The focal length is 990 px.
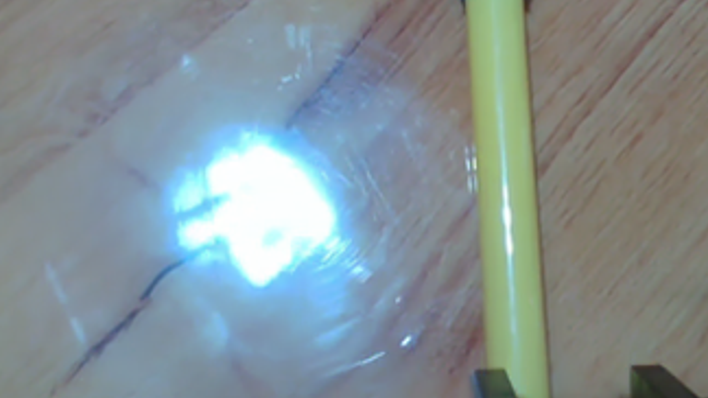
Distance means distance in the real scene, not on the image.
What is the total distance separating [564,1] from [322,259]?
12.2 cm

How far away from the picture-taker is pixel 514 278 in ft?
1.025

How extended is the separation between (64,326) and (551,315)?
0.525 ft

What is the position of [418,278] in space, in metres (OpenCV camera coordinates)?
(0.021, 0.027, 0.328)

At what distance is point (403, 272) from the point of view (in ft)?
1.077

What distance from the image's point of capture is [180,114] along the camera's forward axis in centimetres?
33.7

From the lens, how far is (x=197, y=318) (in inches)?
12.96

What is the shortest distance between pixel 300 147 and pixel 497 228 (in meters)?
0.072

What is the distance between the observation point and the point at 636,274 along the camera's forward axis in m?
0.325

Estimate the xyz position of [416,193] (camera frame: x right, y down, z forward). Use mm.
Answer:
(21, -2, 331)

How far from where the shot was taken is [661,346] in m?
0.322

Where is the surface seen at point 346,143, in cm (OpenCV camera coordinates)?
(-0.3, -1.9, 33.4)

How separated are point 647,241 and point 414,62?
9.9cm

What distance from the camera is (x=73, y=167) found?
13.26 inches

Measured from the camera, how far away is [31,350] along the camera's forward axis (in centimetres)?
33.0

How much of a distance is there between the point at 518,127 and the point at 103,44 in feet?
0.471

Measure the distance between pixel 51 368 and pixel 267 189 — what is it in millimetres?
90

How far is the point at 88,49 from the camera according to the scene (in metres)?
0.341
